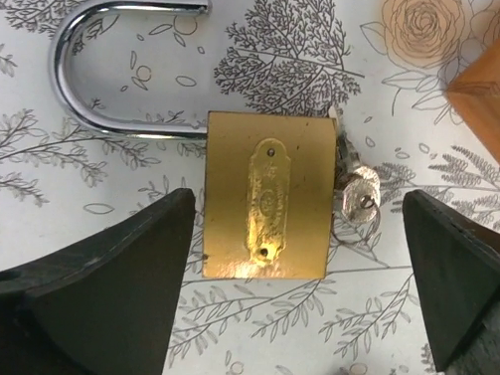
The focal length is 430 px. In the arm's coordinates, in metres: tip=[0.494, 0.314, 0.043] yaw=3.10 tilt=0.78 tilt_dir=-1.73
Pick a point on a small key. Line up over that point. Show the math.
Small key: pixel (357, 177)
Where the gripper would land: (294, 190)
Error right in the picture ≈ 0.028 m
Error up in the picture ≈ 0.001 m
Picture right, in the arm's axes = (cos(yaw), sin(yaw)) = (cos(3.10), sin(3.10)) = (-0.999, 0.042)
Picture up, in the arm's axes = (-sin(yaw), cos(yaw)) = (-0.042, -0.999)
Move = error right * picture right + error up * picture up = 0.028 * (-0.999, 0.042) + 0.001 * (-0.042, -0.999) = (-0.028, 0.000) m
Goal = tip + move = (0.494, 0.314) + (-0.028, 0.000) = (0.466, 0.314) m
Length of the move = sqrt((-0.028)^2 + 0.000^2) = 0.028 m
Lined up already (within 0.02 m)? 0.028 >= 0.02, so no
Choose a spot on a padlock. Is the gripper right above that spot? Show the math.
Padlock: pixel (274, 162)
Where the gripper would land: (294, 190)
Error right in the picture ≈ -0.007 m
Error up in the picture ≈ 0.011 m
Picture right, in the arm's axes = (cos(yaw), sin(yaw)) = (cos(3.10), sin(3.10)) = (-0.999, 0.042)
Picture up, in the arm's axes = (-sin(yaw), cos(yaw)) = (-0.042, -0.999)
Move = error right * picture right + error up * picture up = -0.007 * (-0.999, 0.042) + 0.011 * (-0.042, -0.999) = (0.007, -0.011) m
Goal = tip + move = (0.494, 0.314) + (0.007, -0.011) = (0.501, 0.303) m
Length of the move = sqrt(0.007^2 + (-0.011)^2) = 0.013 m
Lined up (within 0.02 m)? 0.013 < 0.02, so yes
